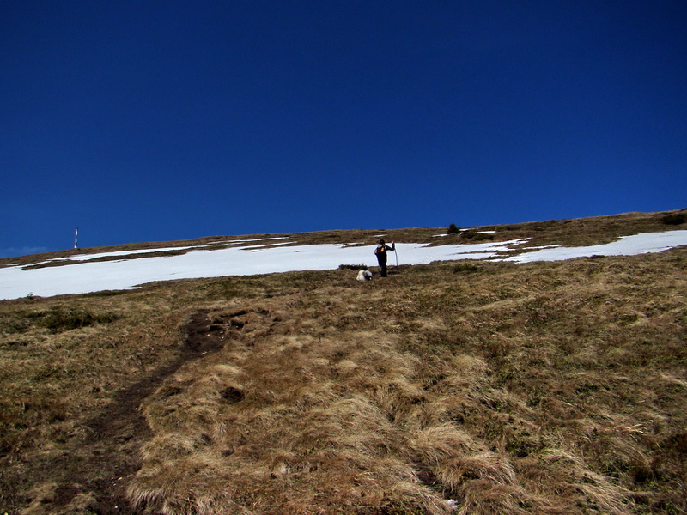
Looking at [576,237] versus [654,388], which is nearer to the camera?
[654,388]

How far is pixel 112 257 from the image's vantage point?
2452 inches

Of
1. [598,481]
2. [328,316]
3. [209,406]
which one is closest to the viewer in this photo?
[598,481]

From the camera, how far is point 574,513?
17.3 ft

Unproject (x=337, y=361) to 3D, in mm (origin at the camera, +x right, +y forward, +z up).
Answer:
(-185, 11434, -3269)

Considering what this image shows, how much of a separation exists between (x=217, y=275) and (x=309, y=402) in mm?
25789

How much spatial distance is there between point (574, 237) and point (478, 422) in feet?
126

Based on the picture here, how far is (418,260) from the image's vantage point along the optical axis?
33125 millimetres

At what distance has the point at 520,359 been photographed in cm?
1008

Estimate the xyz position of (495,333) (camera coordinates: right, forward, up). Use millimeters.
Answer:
(4989, 12119, -2502)

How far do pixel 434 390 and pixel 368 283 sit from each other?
1435cm

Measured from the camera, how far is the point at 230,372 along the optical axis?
1134cm

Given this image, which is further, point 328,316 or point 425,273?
point 425,273

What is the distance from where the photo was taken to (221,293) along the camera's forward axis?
78.1ft

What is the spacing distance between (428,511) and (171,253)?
6583 centimetres

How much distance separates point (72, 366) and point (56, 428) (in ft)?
14.7

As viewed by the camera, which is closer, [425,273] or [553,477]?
[553,477]

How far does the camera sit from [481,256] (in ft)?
106

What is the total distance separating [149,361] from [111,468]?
661 centimetres

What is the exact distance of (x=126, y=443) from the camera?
8.24m

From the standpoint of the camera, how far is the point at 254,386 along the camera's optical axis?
1029cm

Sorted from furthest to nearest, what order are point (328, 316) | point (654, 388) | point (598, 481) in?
point (328, 316)
point (654, 388)
point (598, 481)

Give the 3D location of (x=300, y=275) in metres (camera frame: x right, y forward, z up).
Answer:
(-3.23, 27.50, -1.41)
